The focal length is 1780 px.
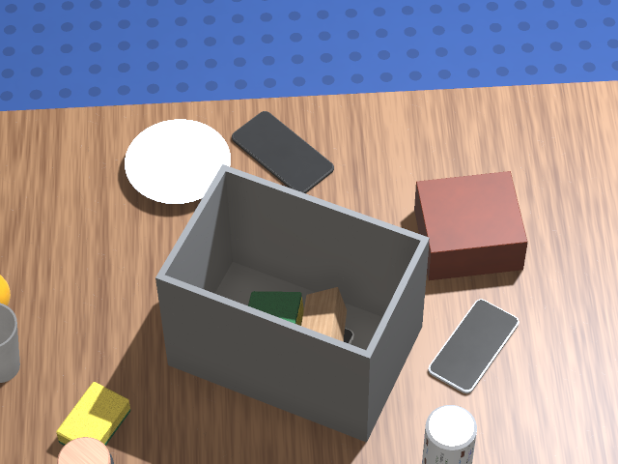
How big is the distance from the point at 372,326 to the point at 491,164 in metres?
0.340

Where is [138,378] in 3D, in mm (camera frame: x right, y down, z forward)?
(-236, 202, 2457)

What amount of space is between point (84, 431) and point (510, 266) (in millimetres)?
649

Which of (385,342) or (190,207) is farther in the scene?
(190,207)

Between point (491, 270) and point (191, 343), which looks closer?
point (191, 343)

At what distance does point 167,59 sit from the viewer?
11.974ft

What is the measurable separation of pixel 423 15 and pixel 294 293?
136.8cm

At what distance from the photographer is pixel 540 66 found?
363.1 centimetres

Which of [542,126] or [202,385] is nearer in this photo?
[202,385]

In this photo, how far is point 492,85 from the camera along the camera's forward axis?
360.3 cm

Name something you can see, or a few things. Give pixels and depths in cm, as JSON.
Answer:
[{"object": "plate", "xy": [176, 160], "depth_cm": 266.8}, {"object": "phone", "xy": [473, 346], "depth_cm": 247.2}]

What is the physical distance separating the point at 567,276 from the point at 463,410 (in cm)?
35.4

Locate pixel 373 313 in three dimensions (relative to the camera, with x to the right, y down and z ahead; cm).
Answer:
(9.1, 11.5, 251.1)

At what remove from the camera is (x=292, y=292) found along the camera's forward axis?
2.483 metres

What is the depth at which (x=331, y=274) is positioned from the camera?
247.5cm

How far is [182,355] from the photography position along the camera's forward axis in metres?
2.427

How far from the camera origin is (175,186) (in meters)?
2.641

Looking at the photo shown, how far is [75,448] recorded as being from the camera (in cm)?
225.8
